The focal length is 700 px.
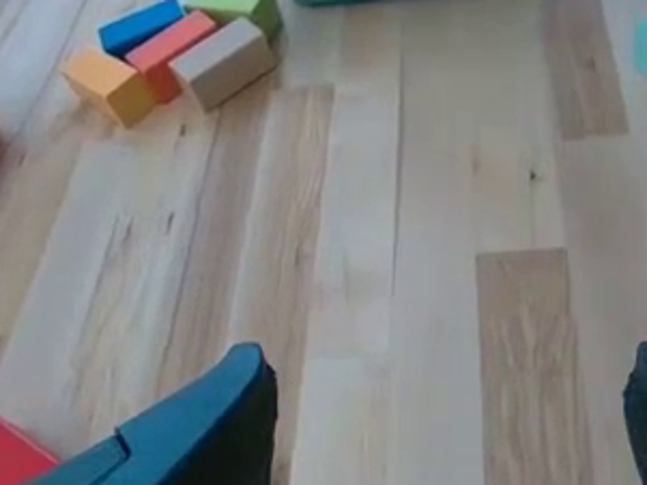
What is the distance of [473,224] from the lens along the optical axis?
37.6 centimetres

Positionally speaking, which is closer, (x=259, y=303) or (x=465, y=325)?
(x=465, y=325)

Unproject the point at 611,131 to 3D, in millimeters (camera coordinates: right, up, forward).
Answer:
(166, 64, 390)

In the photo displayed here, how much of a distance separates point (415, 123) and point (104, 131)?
8.67 inches

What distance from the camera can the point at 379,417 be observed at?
0.326 m

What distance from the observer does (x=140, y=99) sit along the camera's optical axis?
1.611ft

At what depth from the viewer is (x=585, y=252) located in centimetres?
34.9

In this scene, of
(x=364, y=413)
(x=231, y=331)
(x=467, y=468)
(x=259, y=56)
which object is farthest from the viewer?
(x=259, y=56)

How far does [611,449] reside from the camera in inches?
11.39

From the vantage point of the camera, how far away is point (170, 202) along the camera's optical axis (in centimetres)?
44.4

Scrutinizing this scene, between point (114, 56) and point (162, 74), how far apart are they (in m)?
0.045

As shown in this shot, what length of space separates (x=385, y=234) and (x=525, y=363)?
0.108 m

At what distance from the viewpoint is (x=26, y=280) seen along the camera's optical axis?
435mm

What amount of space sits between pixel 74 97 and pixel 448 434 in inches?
14.94

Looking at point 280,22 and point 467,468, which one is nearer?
point 467,468

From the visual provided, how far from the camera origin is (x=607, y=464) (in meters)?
0.286

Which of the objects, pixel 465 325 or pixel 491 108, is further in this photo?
pixel 491 108

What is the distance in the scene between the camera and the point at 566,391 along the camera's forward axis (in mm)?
309

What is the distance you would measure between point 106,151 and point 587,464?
36.4cm

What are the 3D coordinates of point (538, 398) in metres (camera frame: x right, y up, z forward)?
(0.099, -0.072, 0.311)

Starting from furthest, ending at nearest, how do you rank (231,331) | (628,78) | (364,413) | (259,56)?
(259,56) > (628,78) > (231,331) > (364,413)

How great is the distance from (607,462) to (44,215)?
1.205 ft

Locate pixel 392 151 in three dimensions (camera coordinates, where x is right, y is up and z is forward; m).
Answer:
(0.042, 0.055, 0.423)
